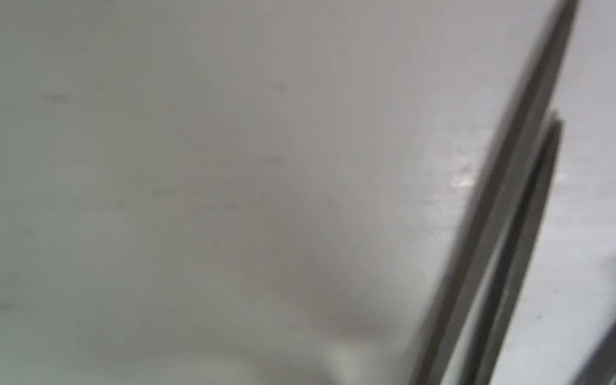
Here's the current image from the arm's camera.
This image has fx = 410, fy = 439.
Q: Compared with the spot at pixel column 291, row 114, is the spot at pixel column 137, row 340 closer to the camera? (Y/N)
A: N.
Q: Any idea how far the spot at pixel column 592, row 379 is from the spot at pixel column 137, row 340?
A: 0.095 m.
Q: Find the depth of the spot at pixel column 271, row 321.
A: 0.074 m.
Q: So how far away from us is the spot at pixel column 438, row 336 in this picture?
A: 0.076 m.
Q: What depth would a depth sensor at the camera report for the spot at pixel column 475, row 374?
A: 0.080 m.
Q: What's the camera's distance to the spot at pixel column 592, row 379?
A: 0.084 m.
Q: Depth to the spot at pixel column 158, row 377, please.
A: 0.081 m.
